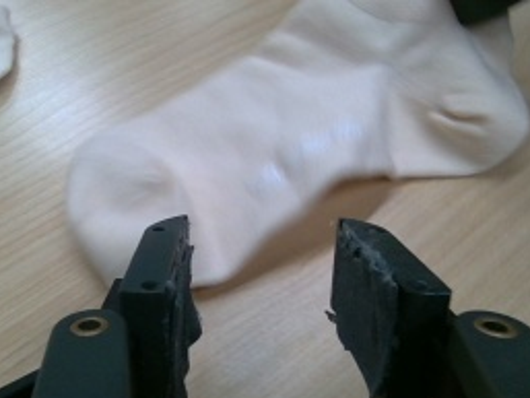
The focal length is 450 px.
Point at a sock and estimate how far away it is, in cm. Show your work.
Position in the image: (372, 93)
Opposite edges: (70, 222), (510, 35)
Size in pixels = √((510 − 70)² + (222 − 35)²) = 478 px
Actual size ≈ 18.4 cm
Depth = focal length × actual size ÷ size in pixels = 450 × 18.4 ÷ 478 = 17.3 cm
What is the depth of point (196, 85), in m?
0.20
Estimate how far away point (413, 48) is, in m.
0.17
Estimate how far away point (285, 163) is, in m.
0.16
